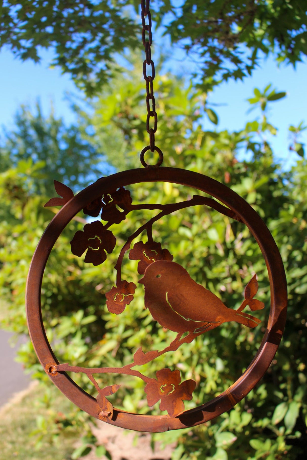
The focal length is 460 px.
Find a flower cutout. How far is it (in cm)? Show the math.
Location: (169, 391)
Edge pixels: (146, 385), (191, 397)
Apparent span = sqrt((191 - 146)^2 + (397 - 385)^2) = 47 px
True span ≈ 5.3 cm
Depth = focal length * true span / apparent span = 460 * 5.3 / 47 = 51.9 cm
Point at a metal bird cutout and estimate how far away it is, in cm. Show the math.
Location: (185, 301)
Edge pixels: (141, 279), (254, 326)
Apparent span = sqrt((254 - 141)^2 + (326 - 279)^2) = 122 px
True span ≈ 13.9 cm
Depth = focal length * true span / apparent span = 460 * 13.9 / 122 = 52.4 cm
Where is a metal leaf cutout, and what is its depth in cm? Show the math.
Location: (251, 294)
Edge pixels: (253, 275), (254, 311)
Apparent span = sqrt((254 - 253)^2 + (311 - 275)^2) = 36 px
True span ≈ 4.1 cm
Depth = focal length * true span / apparent span = 460 * 4.1 / 36 = 52.4 cm
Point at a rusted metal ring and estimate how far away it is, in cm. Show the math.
Location: (267, 338)
Edge pixels: (56, 216), (260, 377)
Apparent span = sqrt((260 - 56)^2 + (377 - 216)^2) = 260 px
True span ≈ 29.7 cm
Depth = focal length * true span / apparent span = 460 * 29.7 / 260 = 52.5 cm
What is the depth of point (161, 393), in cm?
51.5
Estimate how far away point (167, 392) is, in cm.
51.6
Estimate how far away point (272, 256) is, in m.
0.527
